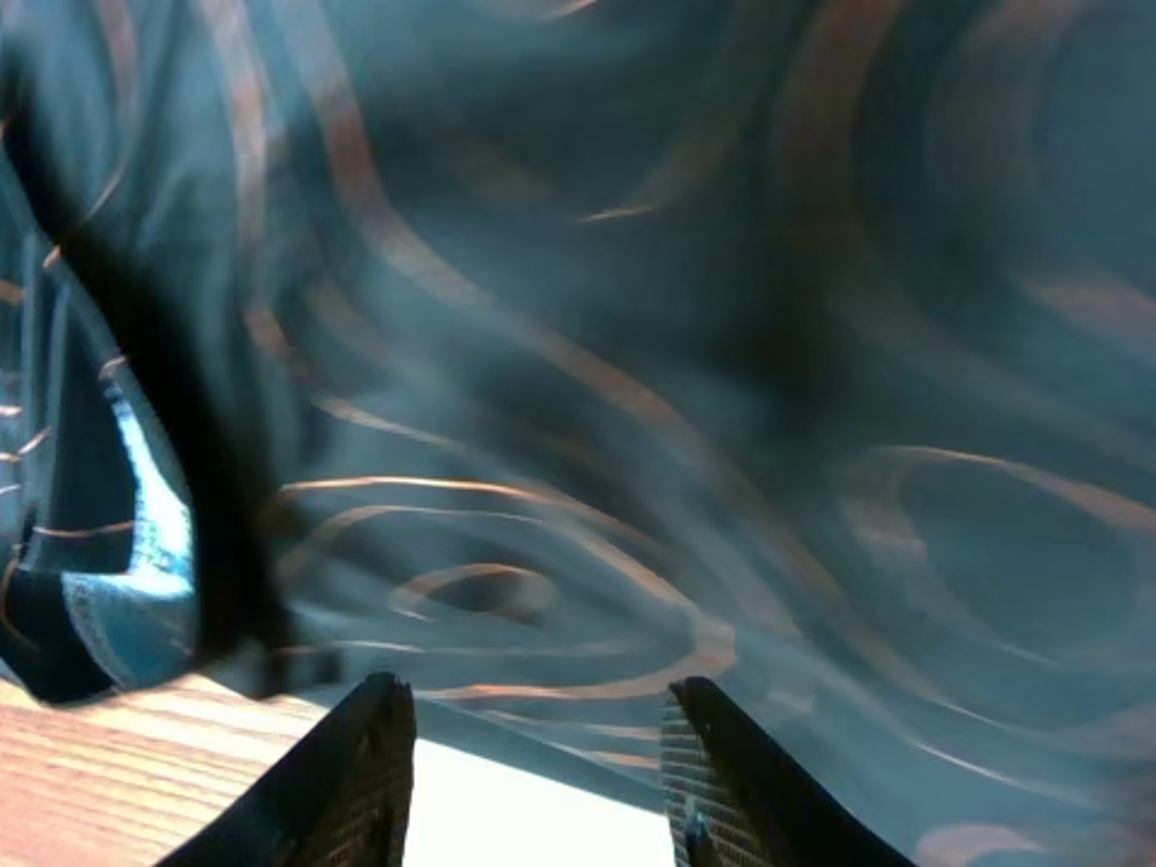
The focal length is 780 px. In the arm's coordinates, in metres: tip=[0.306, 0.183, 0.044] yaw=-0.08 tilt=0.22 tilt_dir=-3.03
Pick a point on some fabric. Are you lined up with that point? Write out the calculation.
Fabric: at (545, 352)
Where the gripper would land: (585, 538)
Gap right in the picture: about -0.008 m
Gap up in the picture: about 0.031 m
Picture right, in the arm's axes = (cos(yaw), sin(yaw)) = (cos(-0.08), sin(-0.08)) = (0.997, -0.080)
Picture up, in the arm's axes = (-sin(yaw), cos(yaw)) = (0.080, 0.997)
Move = gap right * picture right + gap up * picture up = -0.008 * (0.997, -0.080) + 0.031 * (0.080, 0.997) = (-0.005, 0.032) m
Goal = tip + move = (0.306, 0.183) + (-0.005, 0.032) = (0.301, 0.215) m
Length of the move = sqrt((-0.005)^2 + 0.032^2) = 0.032 m
Lined up (within 0.02 m)? 0.032 >= 0.02, so no
